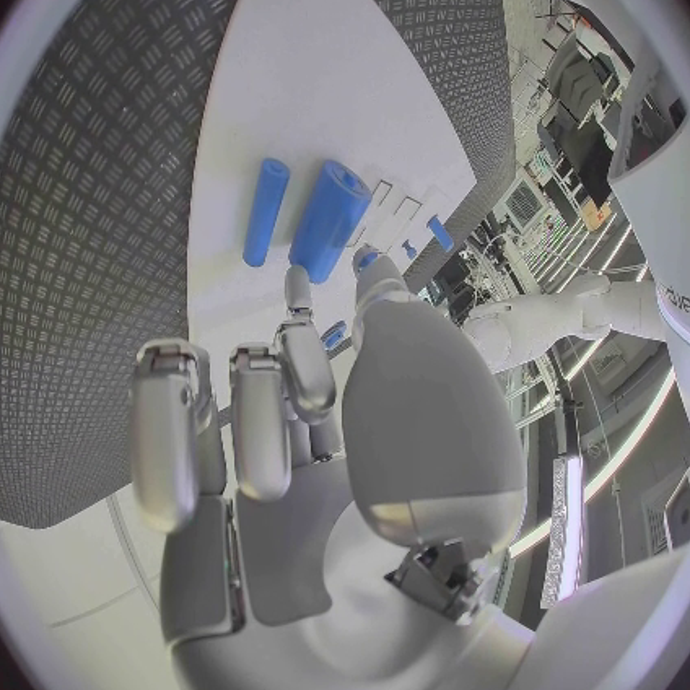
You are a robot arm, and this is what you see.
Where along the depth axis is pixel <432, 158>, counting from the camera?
16.8 cm
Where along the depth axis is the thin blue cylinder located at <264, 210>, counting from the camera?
9.4 cm
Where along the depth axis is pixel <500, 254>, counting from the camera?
63.2 cm
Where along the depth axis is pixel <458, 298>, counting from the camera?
156.2 cm
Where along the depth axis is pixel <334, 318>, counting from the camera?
34.2 cm
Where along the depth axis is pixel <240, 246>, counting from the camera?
11.8 cm
